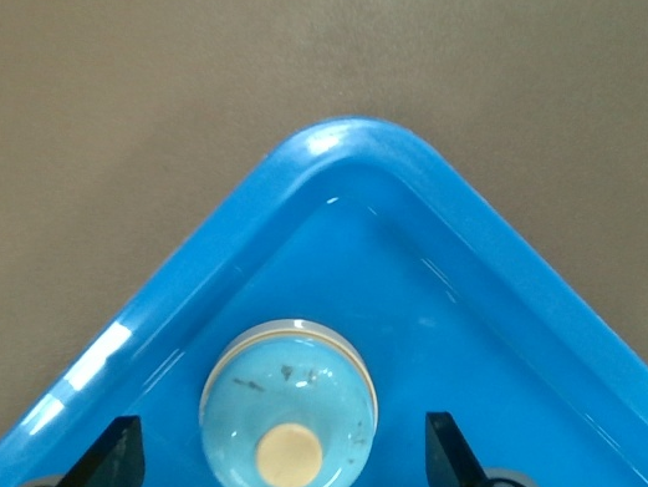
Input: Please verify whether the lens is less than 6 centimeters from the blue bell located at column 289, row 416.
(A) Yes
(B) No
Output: B
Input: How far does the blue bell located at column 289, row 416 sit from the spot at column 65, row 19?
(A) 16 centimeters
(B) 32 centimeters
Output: A
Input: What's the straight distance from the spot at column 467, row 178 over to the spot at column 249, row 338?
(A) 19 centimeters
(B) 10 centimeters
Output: B
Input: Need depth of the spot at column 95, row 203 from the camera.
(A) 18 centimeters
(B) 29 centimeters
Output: A
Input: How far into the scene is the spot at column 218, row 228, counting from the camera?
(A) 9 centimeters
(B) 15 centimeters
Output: B
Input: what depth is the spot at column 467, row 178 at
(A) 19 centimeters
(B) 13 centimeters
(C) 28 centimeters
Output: A
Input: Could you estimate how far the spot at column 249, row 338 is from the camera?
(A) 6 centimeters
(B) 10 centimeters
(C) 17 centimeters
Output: C
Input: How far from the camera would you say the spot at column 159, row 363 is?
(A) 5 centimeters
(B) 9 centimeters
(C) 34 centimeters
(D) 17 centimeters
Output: D
